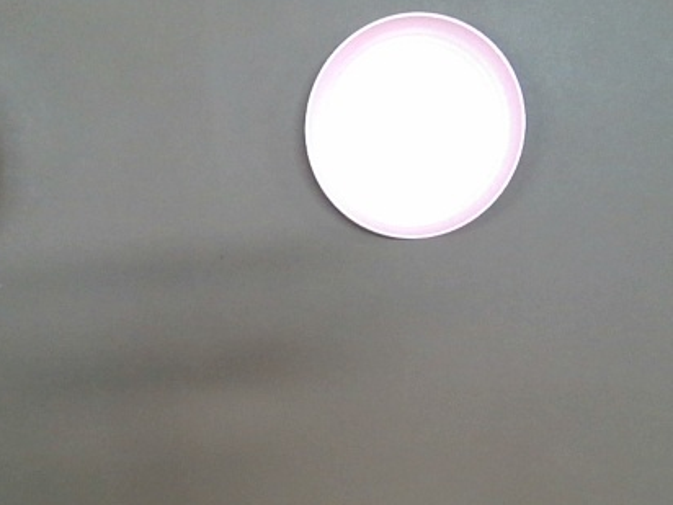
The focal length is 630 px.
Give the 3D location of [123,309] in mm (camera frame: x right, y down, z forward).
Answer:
(-217, 59, 636)

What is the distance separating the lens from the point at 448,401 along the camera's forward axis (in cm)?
64.0

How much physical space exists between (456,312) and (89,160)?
38.8 centimetres

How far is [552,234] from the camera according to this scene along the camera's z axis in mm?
611

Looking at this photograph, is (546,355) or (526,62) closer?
(526,62)

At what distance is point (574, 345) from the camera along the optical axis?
62.8 cm

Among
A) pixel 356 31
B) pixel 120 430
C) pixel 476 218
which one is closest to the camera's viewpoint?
pixel 356 31

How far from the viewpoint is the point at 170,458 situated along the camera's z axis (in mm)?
659

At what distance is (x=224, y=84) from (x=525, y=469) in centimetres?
49.1

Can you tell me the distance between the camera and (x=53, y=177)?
2.027 ft

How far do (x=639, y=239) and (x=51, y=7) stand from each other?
23.33 inches

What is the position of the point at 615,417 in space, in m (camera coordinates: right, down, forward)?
(0.285, 0.169, 0.638)

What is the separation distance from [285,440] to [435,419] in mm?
158

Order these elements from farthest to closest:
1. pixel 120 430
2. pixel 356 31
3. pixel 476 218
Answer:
pixel 120 430 > pixel 476 218 > pixel 356 31

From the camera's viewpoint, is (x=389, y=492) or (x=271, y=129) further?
(x=389, y=492)

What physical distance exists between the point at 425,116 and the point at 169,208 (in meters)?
0.26

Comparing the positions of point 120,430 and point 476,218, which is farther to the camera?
point 120,430

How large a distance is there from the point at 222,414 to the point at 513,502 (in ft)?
1.06

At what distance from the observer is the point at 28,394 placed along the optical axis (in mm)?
653

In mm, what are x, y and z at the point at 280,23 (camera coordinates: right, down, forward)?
(-52, -207, 589)

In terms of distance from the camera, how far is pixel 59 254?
0.63 meters

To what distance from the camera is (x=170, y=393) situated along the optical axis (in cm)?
64.8

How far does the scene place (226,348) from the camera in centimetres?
63.8
